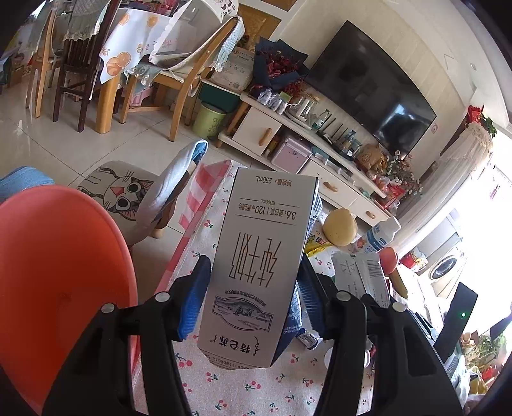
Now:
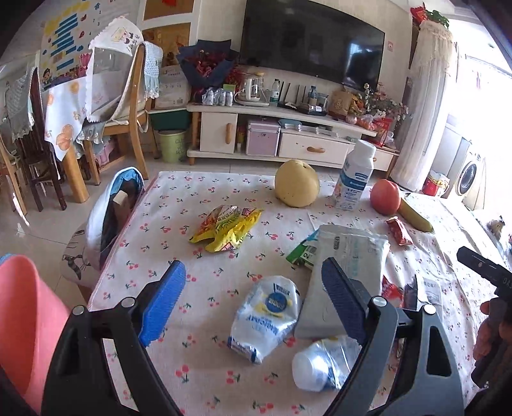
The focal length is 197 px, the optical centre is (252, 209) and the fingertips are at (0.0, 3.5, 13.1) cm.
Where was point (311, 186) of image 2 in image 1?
[352, 235]
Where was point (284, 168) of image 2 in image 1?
[338, 213]
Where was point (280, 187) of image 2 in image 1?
[332, 226]
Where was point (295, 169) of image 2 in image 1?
[350, 219]
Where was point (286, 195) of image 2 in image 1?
[333, 234]
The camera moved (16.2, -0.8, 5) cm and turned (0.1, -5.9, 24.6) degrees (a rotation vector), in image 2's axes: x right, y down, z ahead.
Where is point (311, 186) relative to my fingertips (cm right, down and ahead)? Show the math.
In image 1: (352, 235)
Lens distortion: too large to triangulate
Estimated depth ≈ 31.4 cm
Right of the camera ≈ 9.7 cm
Down from the camera ≈ -3.7 cm
Offset = (right, down, depth) − fingertips = (9.7, -3.7, 31.4) − (0.0, 3.5, 13.1) = (9.7, -7.2, 18.3) cm
Would closing now pinch that exact spot? no
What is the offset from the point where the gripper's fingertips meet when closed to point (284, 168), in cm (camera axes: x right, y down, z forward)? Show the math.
In image 1: (338, 213)
Lens distortion: too large to triangulate
Estimated depth ≈ 32.4 cm
Right of the camera ≈ 5.3 cm
Down from the camera ≈ -6.9 cm
Offset = (right, down, depth) − fingertips = (5.3, -6.9, 32.4) − (0.0, 3.5, 13.1) = (5.3, -10.4, 19.3) cm
Would closing now pinch that exact spot? no
